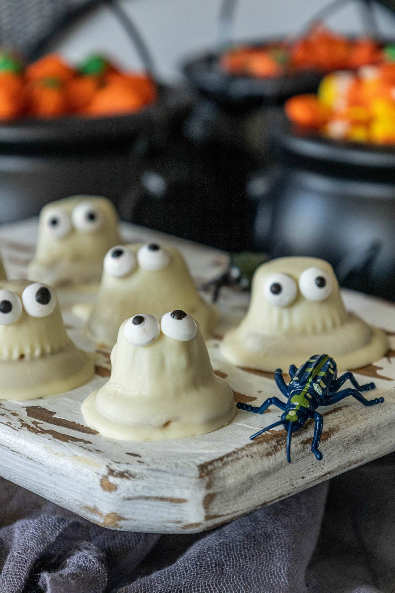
Query: How far are the toy beetle at pixel (310, 397) and the white chocolate base at pixel (302, 346) from each other?
1) 38 mm
2) 65 mm
Result: 1
Query: distance from camera to the white chocolate base at pixel (302, 346)?
1) 954 mm
2) 320 mm
3) 1648 mm
4) 552 mm
Result: 2
Query: will need to grip the toy beetle at pixel (310, 397), how wide is it
1) 20 mm
2) 31 mm
Result: 2
Query: For this image, determine the depth of the toy beetle at pixel (310, 397).
1) 199 mm
2) 283 mm
Result: 2
Query: From the image, estimate how long the white chocolate base at pixel (302, 346) really is.
1) 48 mm
2) 32 mm
Result: 1
